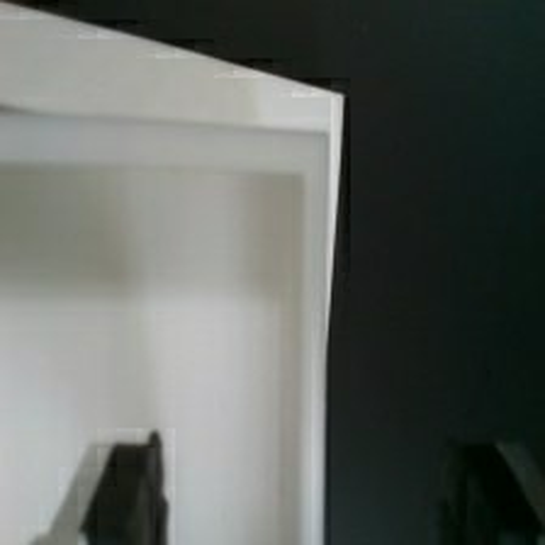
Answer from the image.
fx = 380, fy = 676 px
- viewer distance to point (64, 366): 17.3 cm
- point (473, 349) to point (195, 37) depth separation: 3.0 cm
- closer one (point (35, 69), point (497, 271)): point (35, 69)
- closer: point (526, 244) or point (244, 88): point (244, 88)
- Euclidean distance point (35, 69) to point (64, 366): 7.4 cm
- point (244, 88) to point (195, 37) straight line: 4.0 cm
